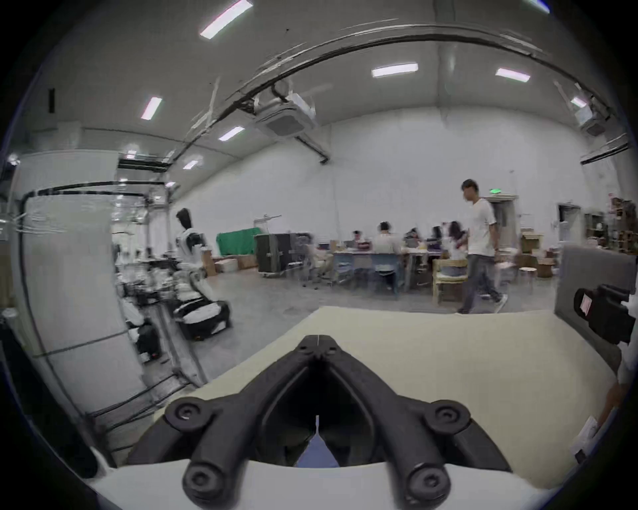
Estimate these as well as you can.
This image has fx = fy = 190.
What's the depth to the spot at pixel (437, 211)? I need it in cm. About 494.0 centimetres
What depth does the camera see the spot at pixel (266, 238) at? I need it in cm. About 523.7 centimetres
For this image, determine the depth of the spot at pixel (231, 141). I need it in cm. About 647.9 centimetres
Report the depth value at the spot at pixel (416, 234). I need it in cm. About 427.2 centimetres
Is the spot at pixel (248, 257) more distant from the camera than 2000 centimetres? Nope
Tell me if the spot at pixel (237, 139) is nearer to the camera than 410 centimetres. Nope
